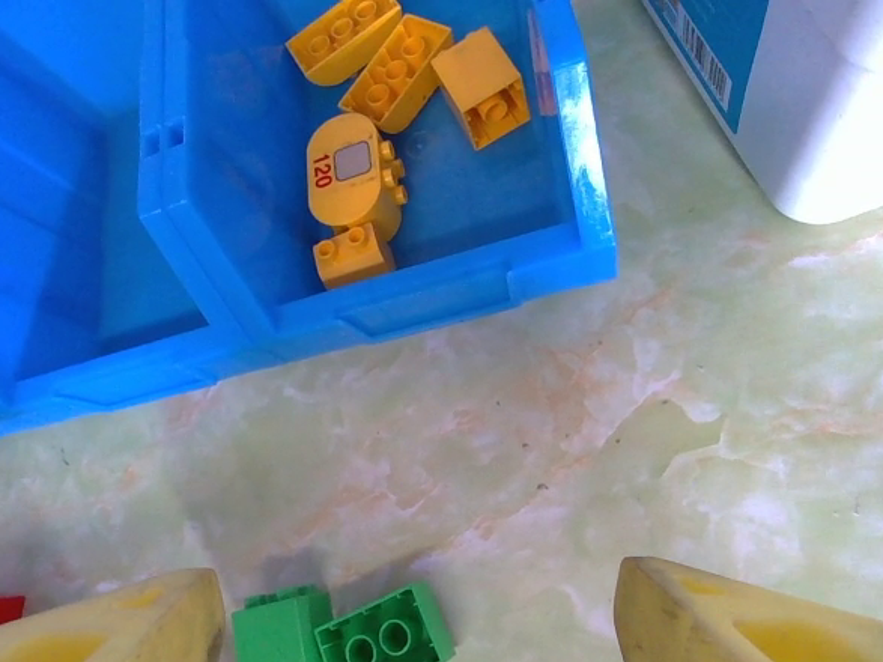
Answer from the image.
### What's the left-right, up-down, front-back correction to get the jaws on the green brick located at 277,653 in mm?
For the jaws to reach the green brick located at 277,653, they need to travel 54 millimetres left, 134 millimetres down and 96 millimetres forward.

